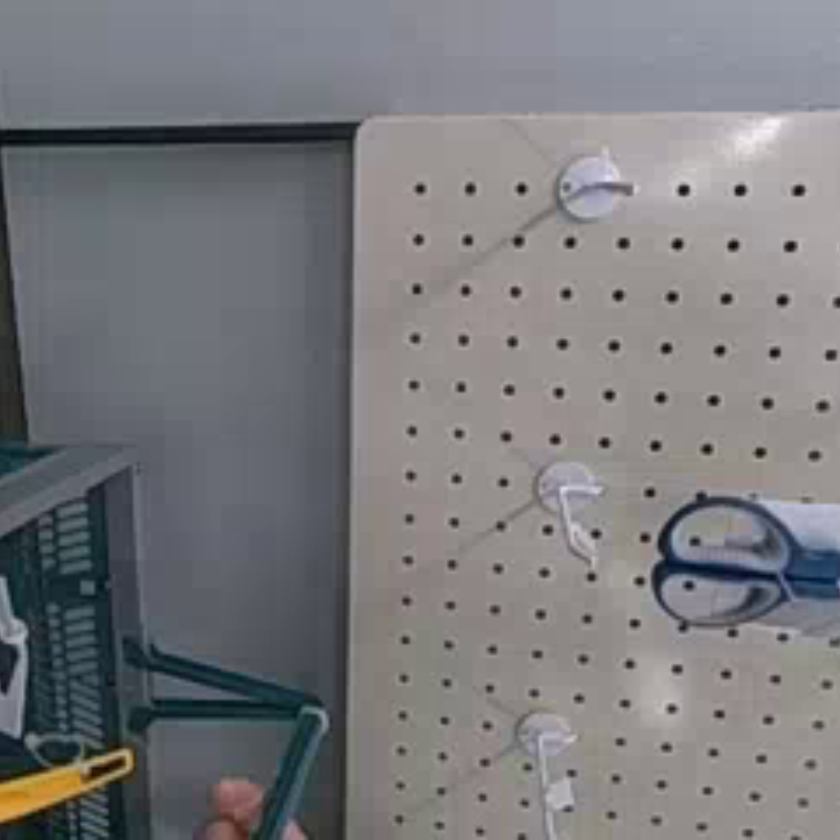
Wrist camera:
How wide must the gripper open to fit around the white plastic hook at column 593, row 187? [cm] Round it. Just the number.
3
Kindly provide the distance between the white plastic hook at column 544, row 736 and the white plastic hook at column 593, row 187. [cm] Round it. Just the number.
35
